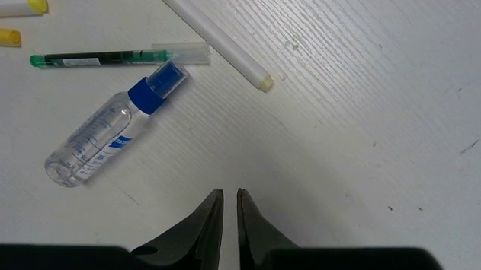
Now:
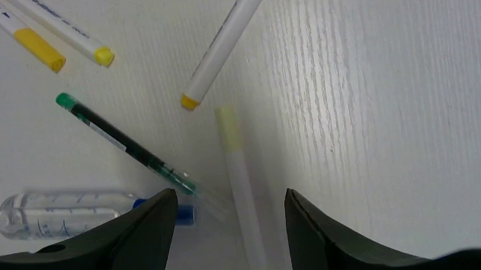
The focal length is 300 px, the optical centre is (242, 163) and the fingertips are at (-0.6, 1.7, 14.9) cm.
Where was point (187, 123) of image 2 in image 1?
[127, 6]
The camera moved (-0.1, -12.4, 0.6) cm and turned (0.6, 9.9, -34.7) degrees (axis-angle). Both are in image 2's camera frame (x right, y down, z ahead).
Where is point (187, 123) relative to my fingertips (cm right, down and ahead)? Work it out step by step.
Same point in image 1: (127, 6)
Lens distortion: small
Corrected for the turn = (127, 6) rotated by (-0.6, -9.9, 34.7) degrees = (186, -53)
Disparity in y = -53 - 123 = -176 px
Pixels from centre = -53 - 163 = -216 px
Depth = (focal length × move down - pixels from centre × move ahead) / disparity = (300 × (-12.4) - (-216) × 0.6) / (-176) = (-3720 - (-129.6)) / (-176) = -3590.4 / (-176) = 20.4 cm
Right of the camera = (x - centre x) × depth / focal length = (187 - 242) × 20.4 / 300 = -3.7 cm
Down from the camera = (y - centre y) × depth / focal length = (123 - 163) × 20.4 / 300 = -2.7 cm
Offset = (right, down, depth) - fingertips = (-3.7, -2.7, 20.4) - (-0.6, 1.7, 14.9) = (-3.1, -4.4, 5.5) cm
Between the fingers? no
